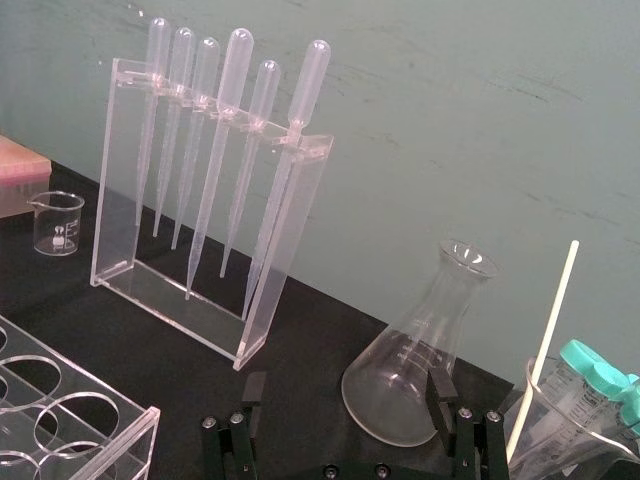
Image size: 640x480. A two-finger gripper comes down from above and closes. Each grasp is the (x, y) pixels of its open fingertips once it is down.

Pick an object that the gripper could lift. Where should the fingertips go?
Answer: [[13, 227], [95, 230]]

